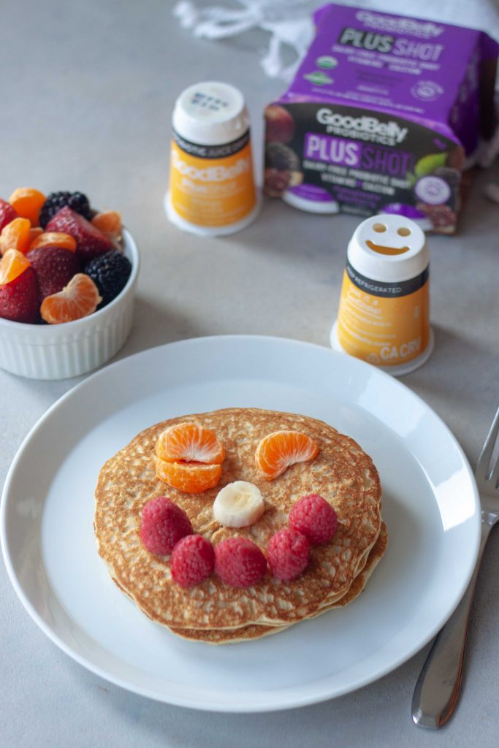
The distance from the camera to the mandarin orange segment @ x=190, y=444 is 21.1 inches.
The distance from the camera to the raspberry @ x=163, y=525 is 19.9 inches.
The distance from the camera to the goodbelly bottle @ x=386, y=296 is 23.3 inches.
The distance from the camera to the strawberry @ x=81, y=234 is 23.8 inches.
